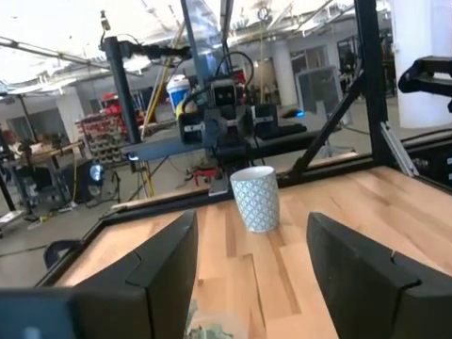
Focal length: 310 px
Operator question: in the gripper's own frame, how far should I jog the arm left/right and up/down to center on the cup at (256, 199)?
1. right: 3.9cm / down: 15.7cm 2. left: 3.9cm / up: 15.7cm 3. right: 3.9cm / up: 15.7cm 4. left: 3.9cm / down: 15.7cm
1
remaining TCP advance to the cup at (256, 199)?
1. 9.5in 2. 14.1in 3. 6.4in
2
